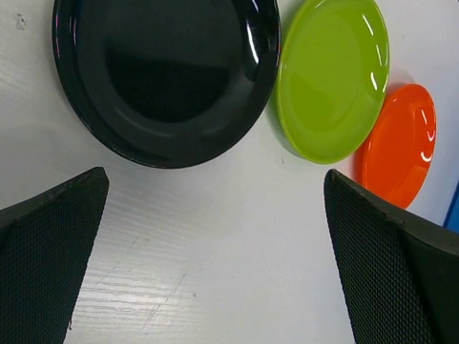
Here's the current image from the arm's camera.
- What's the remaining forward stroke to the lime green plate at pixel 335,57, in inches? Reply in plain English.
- About 6.8 in.
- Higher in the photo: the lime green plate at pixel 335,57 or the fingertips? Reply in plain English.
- In the photo, the lime green plate at pixel 335,57 appears higher than the fingertips.
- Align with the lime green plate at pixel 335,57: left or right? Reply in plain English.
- Right, I think.
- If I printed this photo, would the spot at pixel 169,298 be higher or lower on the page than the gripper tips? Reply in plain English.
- The spot at pixel 169,298 is lower in the photo.
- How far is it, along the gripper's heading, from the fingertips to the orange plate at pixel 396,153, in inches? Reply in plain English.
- About 6.7 in along the axis.
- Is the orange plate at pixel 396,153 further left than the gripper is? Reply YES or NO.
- NO.
